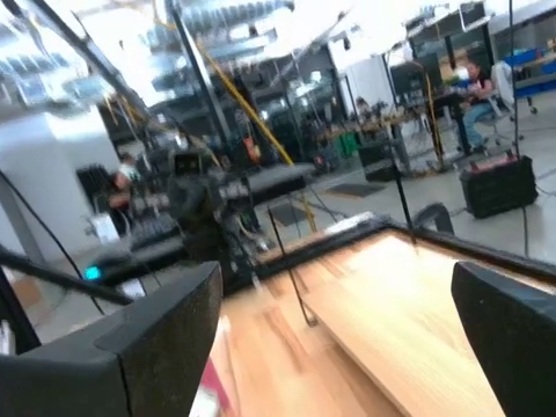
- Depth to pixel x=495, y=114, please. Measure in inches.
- 167.3 in
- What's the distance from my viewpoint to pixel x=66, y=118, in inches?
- 163.4 in
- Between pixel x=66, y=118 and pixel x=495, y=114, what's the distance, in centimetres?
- 480.4 cm
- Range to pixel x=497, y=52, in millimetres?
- 4204 mm
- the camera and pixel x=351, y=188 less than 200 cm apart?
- no
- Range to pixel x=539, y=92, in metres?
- 4.769 m
